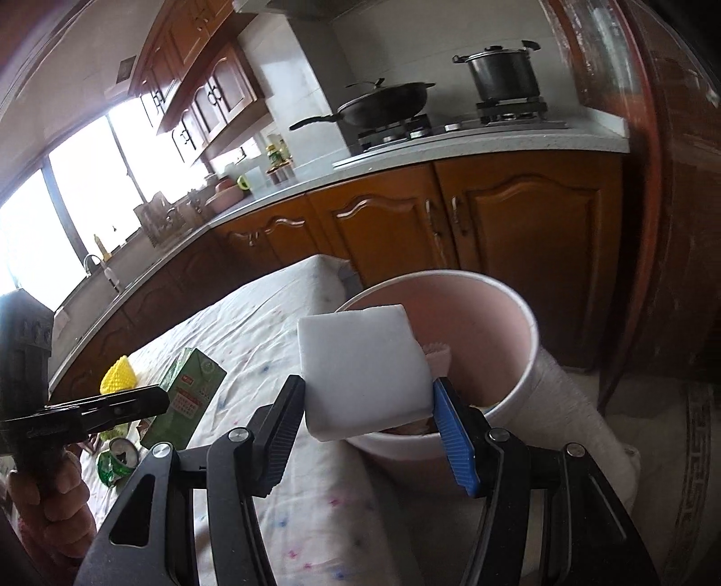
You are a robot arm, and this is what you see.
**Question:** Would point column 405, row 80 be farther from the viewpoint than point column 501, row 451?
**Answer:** yep

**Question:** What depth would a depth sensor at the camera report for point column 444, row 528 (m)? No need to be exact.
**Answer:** ~0.24 m

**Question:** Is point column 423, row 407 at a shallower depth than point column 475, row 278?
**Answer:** yep

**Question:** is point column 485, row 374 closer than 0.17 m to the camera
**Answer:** nope

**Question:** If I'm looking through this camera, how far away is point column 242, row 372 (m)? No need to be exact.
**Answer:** ~0.33 m

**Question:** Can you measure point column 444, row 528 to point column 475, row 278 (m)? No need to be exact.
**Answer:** ~0.30 m

